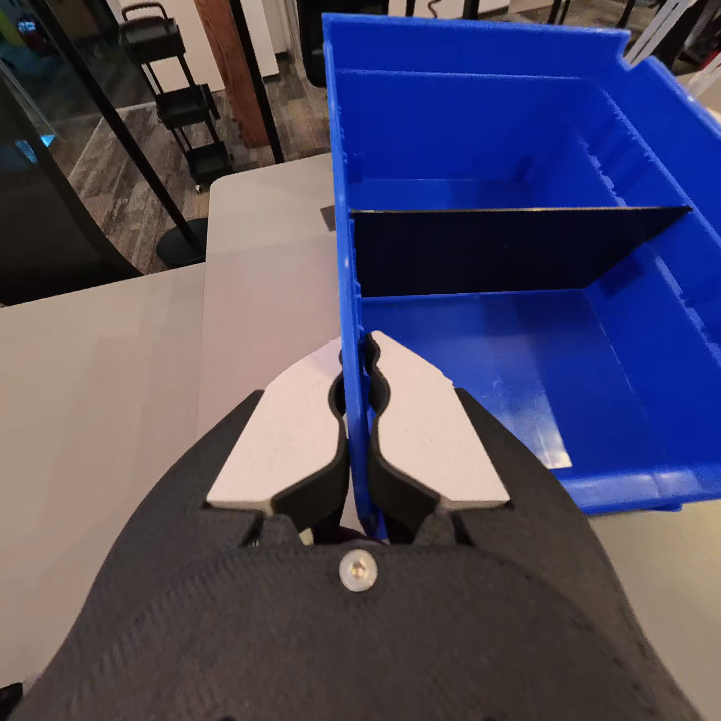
Prompt: Guess how far the spot at column 498, row 515 is from the lens. Report lengths in centimeters.
Response: 6.1 cm.

Prompt: Which of the spot at column 17, row 627 and the spot at column 506, row 495 is at the greater distance from the camera?
Response: The spot at column 17, row 627.

Prompt: please estimate depth for the spot at column 273, row 328
Report lengths in centimeters.
Response: 27.7 cm.

Prompt: So how far away from us is the spot at column 433, row 504 in this picture, in centimeters?
Response: 6.3 cm.

Prompt: Tell me how far it is between the spot at column 17, row 627 and the spot at column 506, row 495. Report lengths in centimeters.
Response: 45.7 cm.

Prompt: Which one's further back, the spot at column 302, row 238 or the spot at column 424, row 218?
Response: The spot at column 302, row 238.

Prompt: Distance between the spot at column 302, row 238 and the spot at column 498, row 515 please
Report lengths in centimeters.
Response: 34.2 cm.

